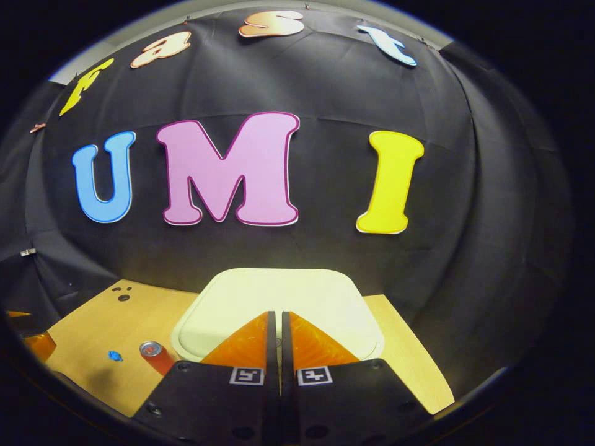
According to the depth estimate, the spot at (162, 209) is forty-four centimetres from the camera.
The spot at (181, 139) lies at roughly thirty-seven centimetres from the camera.
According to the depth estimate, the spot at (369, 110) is thirty-eight centimetres from the camera.
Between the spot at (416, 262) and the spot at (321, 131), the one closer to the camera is the spot at (321, 131).
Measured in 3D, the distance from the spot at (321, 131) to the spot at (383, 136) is fifteen centimetres.
